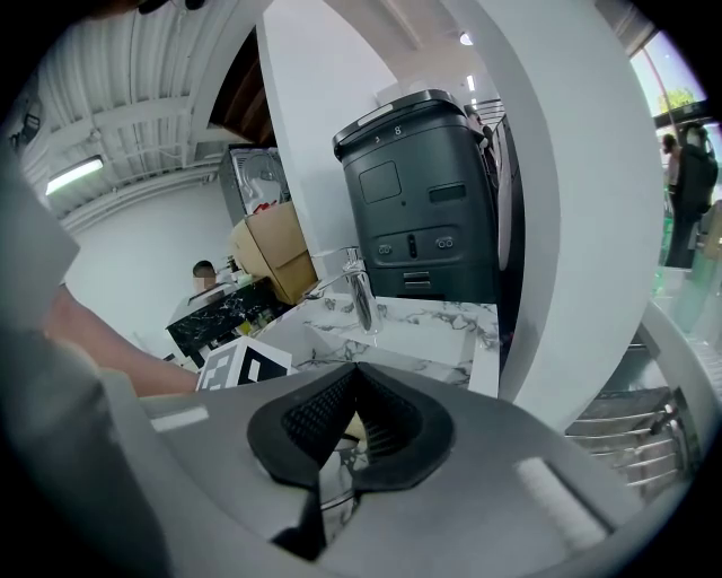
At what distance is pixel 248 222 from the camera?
61.7cm

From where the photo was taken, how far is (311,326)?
41.1 centimetres

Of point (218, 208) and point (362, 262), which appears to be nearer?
point (362, 262)

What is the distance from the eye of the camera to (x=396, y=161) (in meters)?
0.493

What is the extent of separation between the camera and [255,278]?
31.54 inches

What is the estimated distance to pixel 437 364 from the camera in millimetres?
226

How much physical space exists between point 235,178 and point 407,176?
58.04 inches

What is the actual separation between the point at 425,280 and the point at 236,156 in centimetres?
176.5

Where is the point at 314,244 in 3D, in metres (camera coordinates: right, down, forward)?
(-0.215, -0.182, 0.787)

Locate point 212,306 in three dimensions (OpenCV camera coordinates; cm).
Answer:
(-61.2, 10.1, 57.8)

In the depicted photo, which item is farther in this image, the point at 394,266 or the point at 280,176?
the point at 280,176

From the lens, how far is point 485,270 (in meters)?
0.513

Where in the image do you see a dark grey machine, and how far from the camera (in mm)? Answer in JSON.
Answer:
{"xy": [417, 203], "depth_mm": 518}

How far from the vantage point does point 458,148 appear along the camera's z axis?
398 mm

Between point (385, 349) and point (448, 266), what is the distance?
412 millimetres

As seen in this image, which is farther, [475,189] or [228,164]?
[228,164]

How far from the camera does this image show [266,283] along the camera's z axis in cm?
77.6

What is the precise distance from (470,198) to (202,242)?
3.452 metres
